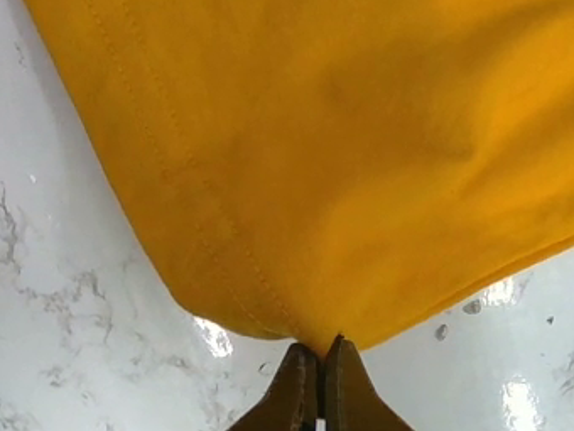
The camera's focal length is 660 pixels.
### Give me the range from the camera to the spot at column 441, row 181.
17 cm, roughly.

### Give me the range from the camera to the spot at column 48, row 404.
19 cm, roughly.

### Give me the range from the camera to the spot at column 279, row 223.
17 cm, roughly.

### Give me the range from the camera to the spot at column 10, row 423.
19 cm, roughly.

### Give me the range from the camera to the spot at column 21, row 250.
17 cm, roughly.

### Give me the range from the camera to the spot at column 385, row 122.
17 cm, roughly.

